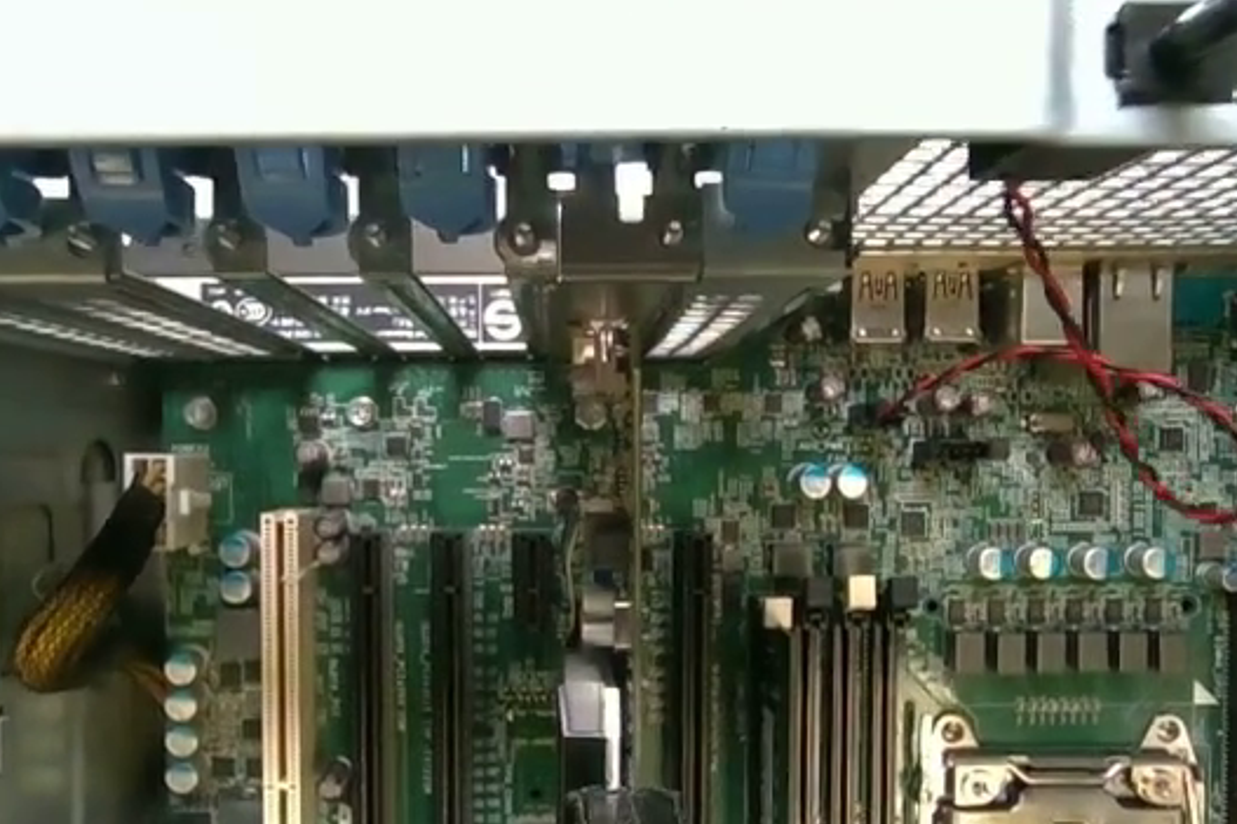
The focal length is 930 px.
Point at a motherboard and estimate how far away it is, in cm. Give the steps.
Location: (914, 651)
Edge pixels: (169, 623), (1228, 682)
Size in pixels = sqrt((1228 - 169)**2 + (682 - 623)**2) = 1061 px
Actual size ~ 27.5 cm
Distance from the camera = focal length * actual size / size in pixels = 930 * 27.5 / 1061 = 24.1 cm
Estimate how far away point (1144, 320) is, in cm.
20.6
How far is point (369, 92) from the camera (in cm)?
8.5
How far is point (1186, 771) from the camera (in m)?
0.234
